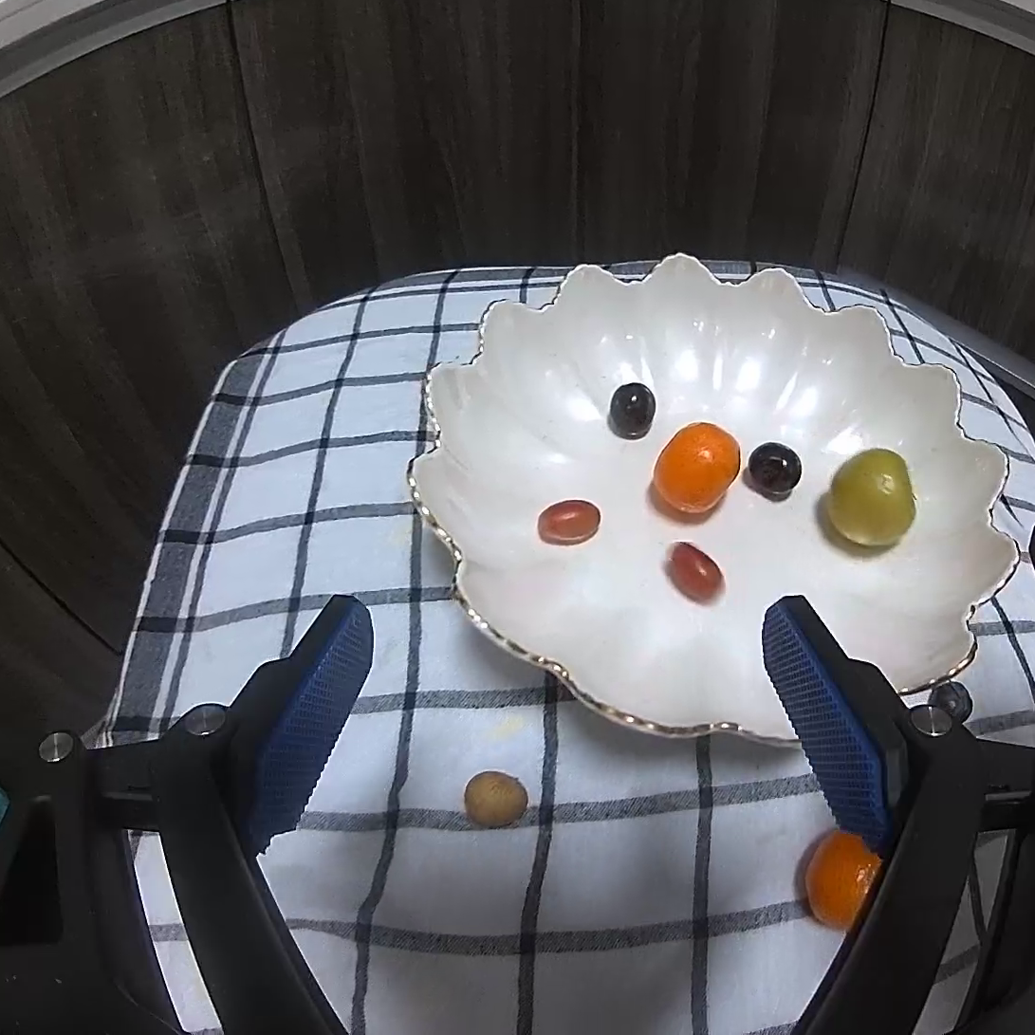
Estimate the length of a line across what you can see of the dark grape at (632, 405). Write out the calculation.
True size ≈ 3.1 cm
Opposite edges: (627, 438), (636, 382)
Size in pixels = √((636 − 627)² + (438 − 382)²) = 57 px
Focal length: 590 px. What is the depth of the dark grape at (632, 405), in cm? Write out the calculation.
Distance from the camera = focal length × true size / size in pixels = 590 × 3.1 / 57 = 32.1 cm
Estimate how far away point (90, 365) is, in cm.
38.2
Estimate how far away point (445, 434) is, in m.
0.26
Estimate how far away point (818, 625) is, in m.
0.10
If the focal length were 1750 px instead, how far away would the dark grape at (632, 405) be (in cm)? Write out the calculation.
Distance from the camera = focal length × true size / size in pixels = 1750 × 3.1 / 57 = 95.2 cm
